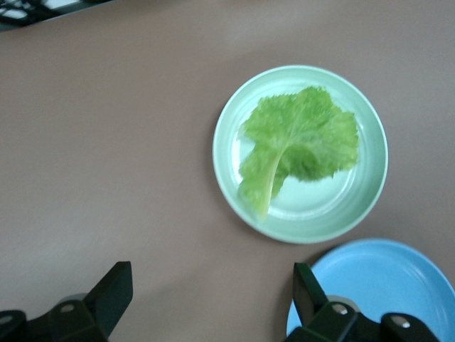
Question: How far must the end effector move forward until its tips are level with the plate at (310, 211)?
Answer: 15.3 cm

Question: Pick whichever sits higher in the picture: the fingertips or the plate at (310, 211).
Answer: the plate at (310, 211)

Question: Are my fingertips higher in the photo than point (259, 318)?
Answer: yes

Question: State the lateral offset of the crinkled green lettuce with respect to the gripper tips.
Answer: right by 9.5 cm

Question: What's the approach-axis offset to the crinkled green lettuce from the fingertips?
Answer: 15.2 cm

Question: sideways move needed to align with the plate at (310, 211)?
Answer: right by 10.2 cm

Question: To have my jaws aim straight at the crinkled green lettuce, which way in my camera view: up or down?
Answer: up

